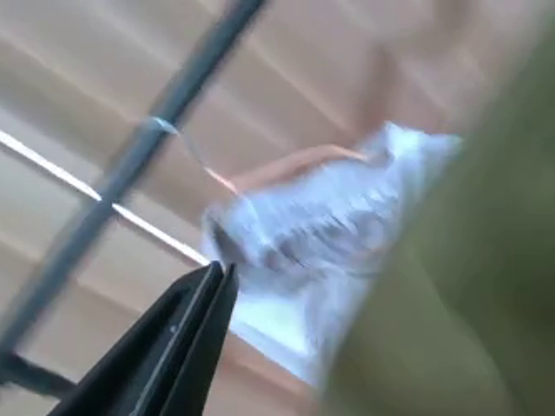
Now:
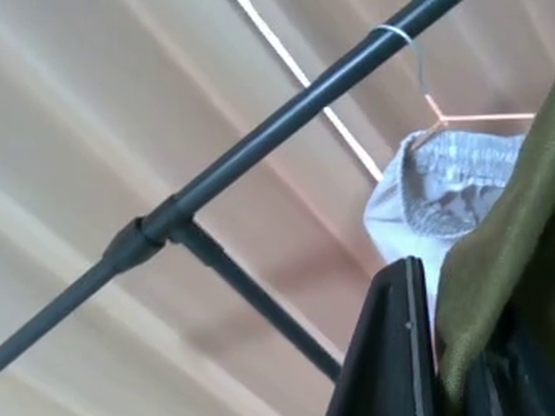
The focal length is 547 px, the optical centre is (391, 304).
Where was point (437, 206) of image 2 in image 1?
[265, 268]
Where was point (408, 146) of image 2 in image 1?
[213, 220]
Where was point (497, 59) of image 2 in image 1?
[275, 127]
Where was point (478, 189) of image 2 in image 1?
[289, 237]
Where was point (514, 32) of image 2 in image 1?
[281, 101]
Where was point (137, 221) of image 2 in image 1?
out of view
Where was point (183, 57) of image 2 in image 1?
out of view
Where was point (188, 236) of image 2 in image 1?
[14, 375]
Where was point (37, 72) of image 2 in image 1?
out of view
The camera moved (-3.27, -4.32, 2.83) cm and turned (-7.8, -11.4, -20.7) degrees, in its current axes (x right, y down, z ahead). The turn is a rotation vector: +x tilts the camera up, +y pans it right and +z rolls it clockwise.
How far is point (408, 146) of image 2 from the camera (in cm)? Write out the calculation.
In image 1: (213, 220)
Lens distortion: small
With the camera's turn undone = (213, 220) rotated by (7.8, 11.4, 20.7) degrees = (375, 109)
Shift in y = 109 - 146 = -37 px
Pixels from centre = 109 - 304 = -195 px
Depth = (focal length * move down - pixels from centre * move ahead) / shift = (547 * (-4.32) - (-195) * 2.83) / (-37) = (-2363.04 - (-551.85)) / (-37) = -1811.19 / (-37) = 49.0 cm
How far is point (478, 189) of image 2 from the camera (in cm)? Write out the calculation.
In image 1: (289, 237)
Lens distortion: small
With the camera's turn undone = (289, 237) rotated by (7.8, 11.4, 20.7) degrees = (440, 149)
Shift in y = 149 - 189 = -40 px
Pixels from centre = 149 - 304 = -155 px
Depth = (focal length * move down - pixels from centre * move ahead) / shift = (547 * (-4.32) - (-155) * 2.83) / (-40) = (-2363.04 - (-438.65)) / (-40) = -1924.39 / (-40) = 48.1 cm
